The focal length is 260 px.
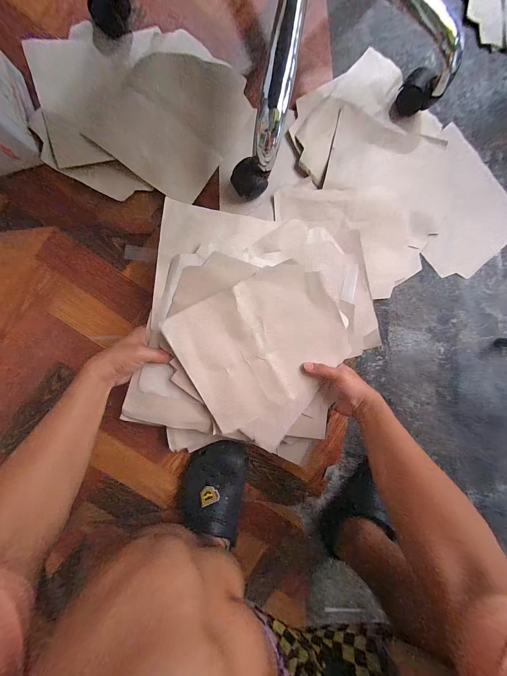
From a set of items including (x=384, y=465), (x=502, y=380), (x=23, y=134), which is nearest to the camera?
(x=384, y=465)

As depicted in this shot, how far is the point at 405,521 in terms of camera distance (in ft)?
1.027

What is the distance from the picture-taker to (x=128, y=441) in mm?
549

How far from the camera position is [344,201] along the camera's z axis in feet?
1.628

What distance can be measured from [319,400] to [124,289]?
422 mm

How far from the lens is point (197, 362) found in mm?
404

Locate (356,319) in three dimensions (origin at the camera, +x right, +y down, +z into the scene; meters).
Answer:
(0.183, -0.033, 0.461)

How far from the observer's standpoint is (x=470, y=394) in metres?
0.584

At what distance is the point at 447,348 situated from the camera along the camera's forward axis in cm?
56.8

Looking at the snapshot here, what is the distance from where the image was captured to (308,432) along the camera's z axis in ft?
1.520

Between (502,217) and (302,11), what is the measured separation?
0.527 m

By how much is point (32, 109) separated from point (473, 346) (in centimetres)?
96.5

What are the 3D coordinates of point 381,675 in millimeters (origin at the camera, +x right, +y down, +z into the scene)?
(135, 356, 273)

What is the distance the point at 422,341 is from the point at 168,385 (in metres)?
0.526

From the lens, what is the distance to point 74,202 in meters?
0.477

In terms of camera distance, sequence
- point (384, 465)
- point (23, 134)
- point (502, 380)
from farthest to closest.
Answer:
1. point (502, 380)
2. point (23, 134)
3. point (384, 465)

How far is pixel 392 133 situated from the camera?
1.671ft

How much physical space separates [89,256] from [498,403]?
0.934 meters

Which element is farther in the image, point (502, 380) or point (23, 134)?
point (502, 380)

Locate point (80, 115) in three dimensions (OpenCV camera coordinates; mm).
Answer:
(-299, -386, 450)

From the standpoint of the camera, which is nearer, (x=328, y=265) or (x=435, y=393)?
(x=328, y=265)

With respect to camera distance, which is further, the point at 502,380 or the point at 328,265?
the point at 502,380

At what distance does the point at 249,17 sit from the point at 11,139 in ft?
1.538
